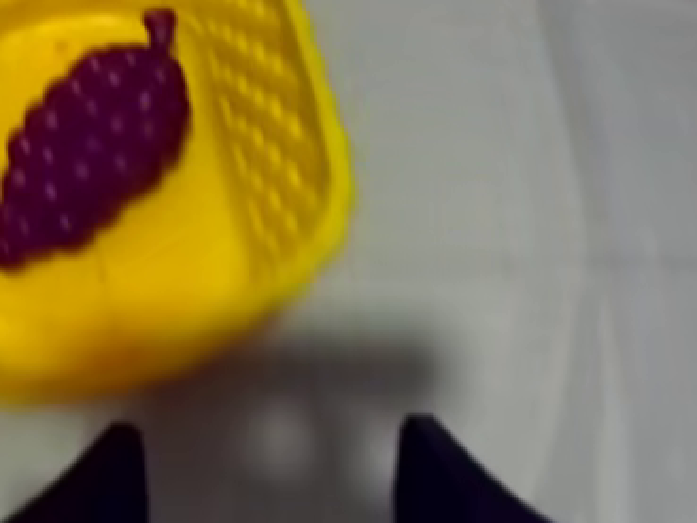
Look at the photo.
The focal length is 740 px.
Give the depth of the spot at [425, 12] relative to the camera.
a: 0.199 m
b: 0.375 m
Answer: b
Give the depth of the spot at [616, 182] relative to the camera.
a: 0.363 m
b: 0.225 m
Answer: a
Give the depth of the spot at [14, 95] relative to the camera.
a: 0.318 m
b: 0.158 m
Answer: a
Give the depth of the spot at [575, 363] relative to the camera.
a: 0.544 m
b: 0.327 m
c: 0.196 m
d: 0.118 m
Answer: b
